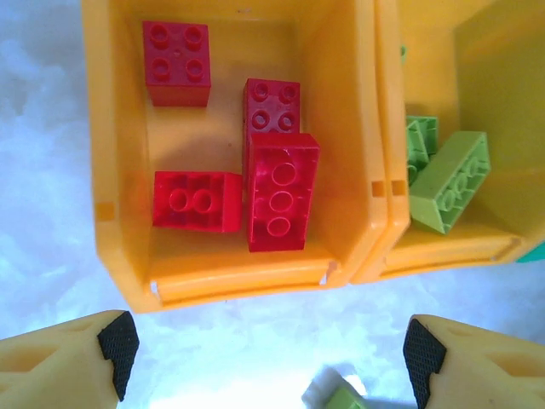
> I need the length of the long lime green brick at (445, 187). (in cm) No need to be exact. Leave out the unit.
7
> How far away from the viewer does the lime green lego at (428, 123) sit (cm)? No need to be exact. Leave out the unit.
23
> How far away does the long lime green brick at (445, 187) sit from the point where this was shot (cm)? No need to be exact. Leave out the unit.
20
